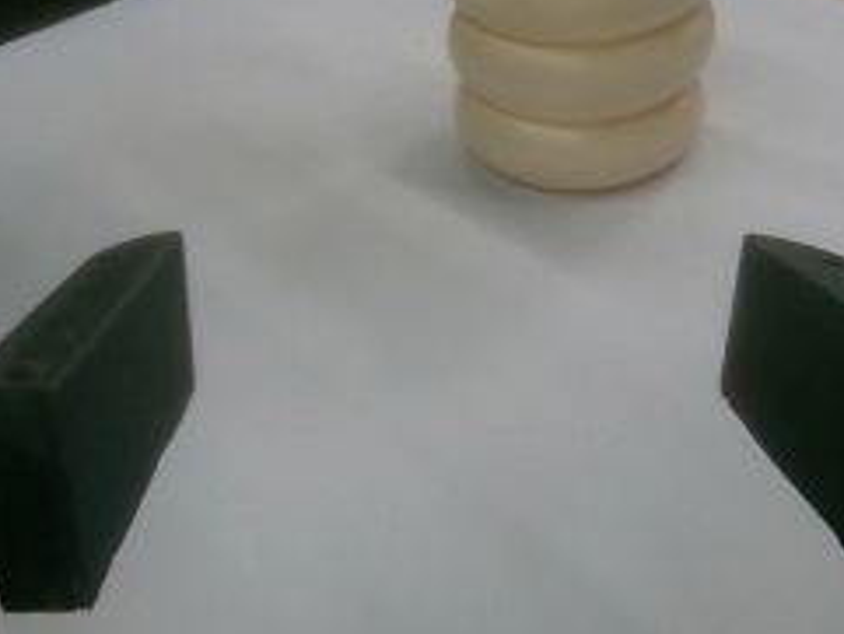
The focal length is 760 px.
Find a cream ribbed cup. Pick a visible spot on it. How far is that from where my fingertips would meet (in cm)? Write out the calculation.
Where the fingertips would meet: at (446, 269), depth ≈ 11.2 cm
Cream ribbed cup: at (583, 22), depth ≈ 25.3 cm
Forward = object depth - fingertip depth = 25.3 - 11.2 = 14.1 cm
Right of the fingertips ≈ 5.7 cm
Down from the fingertips ≈ -7.4 cm
Total distance = √(forward² + right² + down²) = √(14.1² + 5.7² + (-7.4)²) = 16.9 cm
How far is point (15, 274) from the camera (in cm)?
31.0
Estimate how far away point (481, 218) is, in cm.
30.1
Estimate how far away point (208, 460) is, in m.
0.23
